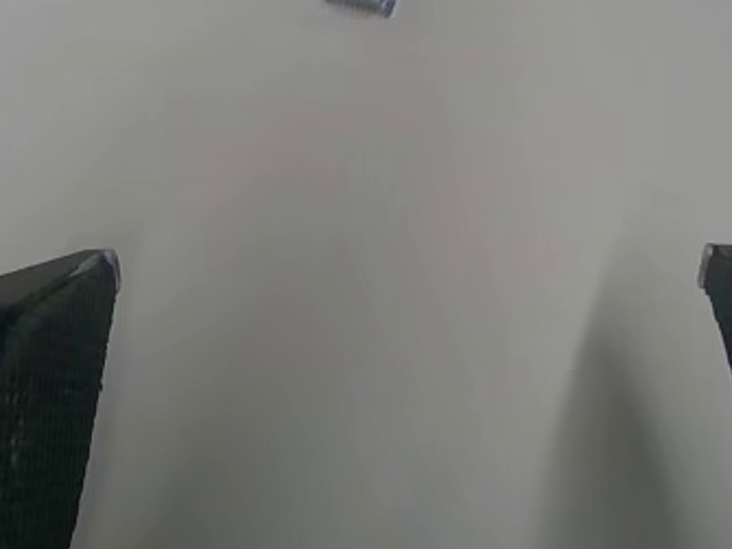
> For the spot at pixel (296, 381) and the spot at pixel (459, 125), which is farther from the camera? Tell me briefly.
I think the spot at pixel (459, 125).
> The spot at pixel (331, 283) is how far from the camera, in centimeters? Tell me briefly.
12.4 cm from the camera.
> What's the camera's distance to the spot at pixel (459, 512), in centimeters? Tell me briefly.
It's 11.4 cm away.
> Check whether the distance from the camera to the spot at pixel (577, 296) exceeds 31 cm. (yes/no)
No
> Depth to the spot at pixel (525, 506), please. Report lengths in centimeters. Tell me briefly.
That's 11.6 cm.
> Estimate the distance between the camera and the spot at pixel (671, 528). Report lengths in centimeters. Tell me briefly.
About 11.9 cm.
